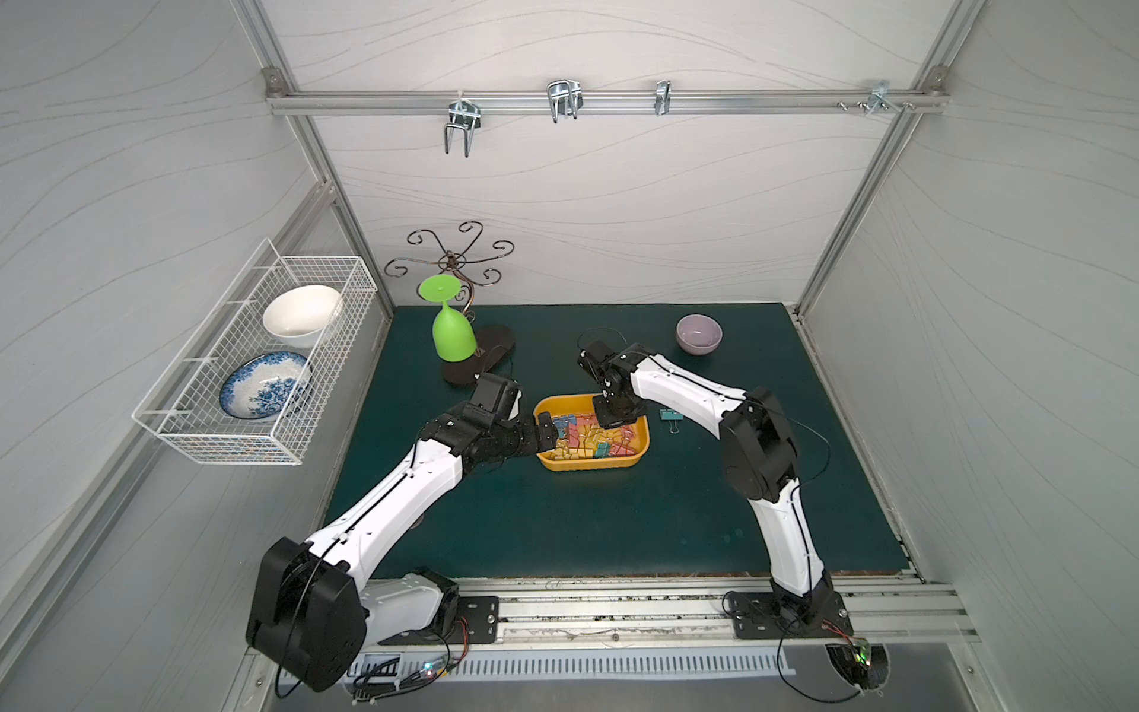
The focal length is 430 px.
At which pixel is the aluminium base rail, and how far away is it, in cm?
(619, 617), 76.4 cm
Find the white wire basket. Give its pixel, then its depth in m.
(264, 369), 0.663 m
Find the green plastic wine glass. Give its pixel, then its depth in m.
(455, 339), 0.870 m
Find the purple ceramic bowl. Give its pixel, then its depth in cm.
(698, 334), 114.7 cm
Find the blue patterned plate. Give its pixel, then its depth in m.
(260, 385), 0.659 m
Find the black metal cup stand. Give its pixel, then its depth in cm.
(493, 343), 113.9 cm
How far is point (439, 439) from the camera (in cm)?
56.3
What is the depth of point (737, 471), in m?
0.569
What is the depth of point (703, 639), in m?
0.739
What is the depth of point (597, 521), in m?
0.863
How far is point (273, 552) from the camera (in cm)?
41.1
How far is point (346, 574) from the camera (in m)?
0.408
